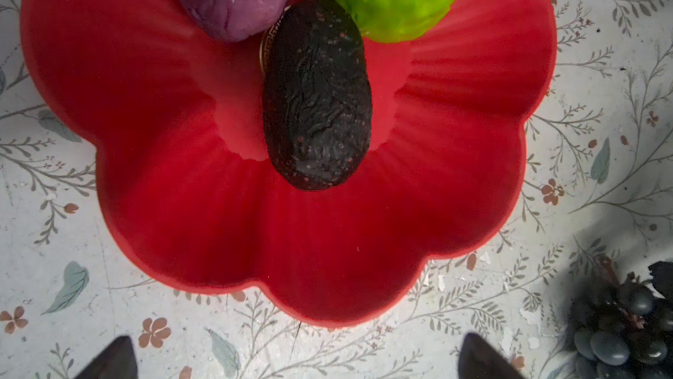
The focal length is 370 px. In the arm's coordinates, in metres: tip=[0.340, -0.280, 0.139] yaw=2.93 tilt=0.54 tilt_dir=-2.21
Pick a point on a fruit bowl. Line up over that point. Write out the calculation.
Fruit bowl: at (138, 58)
Where the gripper would land: (249, 267)
Gap right in the image ≈ -0.051 m
Gap up in the image ≈ 0.091 m
Image right, in the arm's axes = (cos(yaw), sin(yaw)) = (cos(2.93), sin(2.93)) = (-0.978, 0.210)
Image up, in the arm's axes = (-sin(yaw), cos(yaw)) = (-0.210, -0.978)
Move = gap right · image right + gap up · image up = -0.051 · (-0.978, 0.210) + 0.091 · (-0.210, -0.978) = (0.031, -0.100) m
New position = tip + move = (0.340, -0.280) + (0.031, -0.100) = (0.371, -0.380) m
Distance to move = √(0.031² + (-0.100)²) = 0.105 m
Already lined up (within 0.02 m)? 0.105 ≥ 0.02, so no
